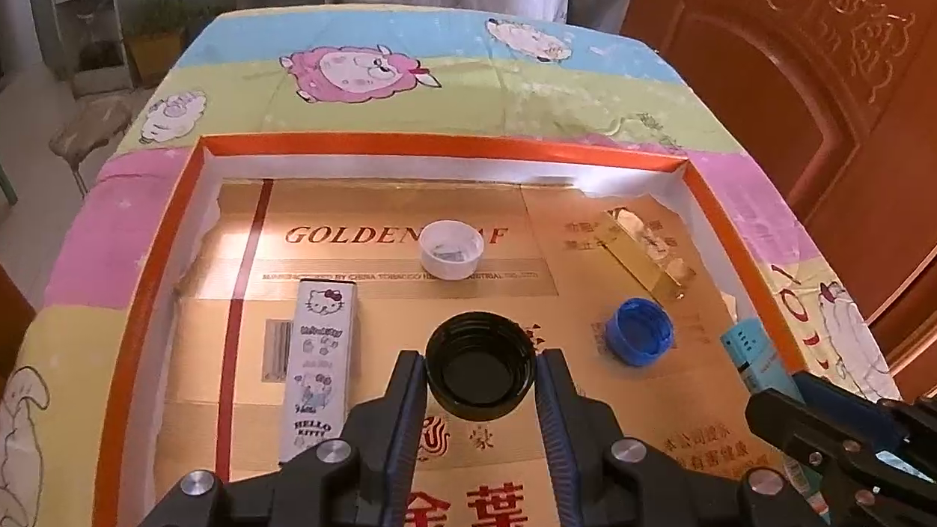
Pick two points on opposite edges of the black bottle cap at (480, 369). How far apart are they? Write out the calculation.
Real span ≈ 3.1 cm
Opposite edges: (480, 312), (480, 421)
Span in the image = 421 − 312 = 109 px
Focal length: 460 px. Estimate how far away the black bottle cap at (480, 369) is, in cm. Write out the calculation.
Distance = focal length × real span / span in the image = 460 × 3.1 / 109 = 13.1 cm
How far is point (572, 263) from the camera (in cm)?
23.6
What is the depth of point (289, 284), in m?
0.195
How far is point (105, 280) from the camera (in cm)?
17.3
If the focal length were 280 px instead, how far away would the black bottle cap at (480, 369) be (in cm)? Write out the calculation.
Distance = focal length × real span / span in the image = 280 × 3.1 / 109 = 8.0 cm
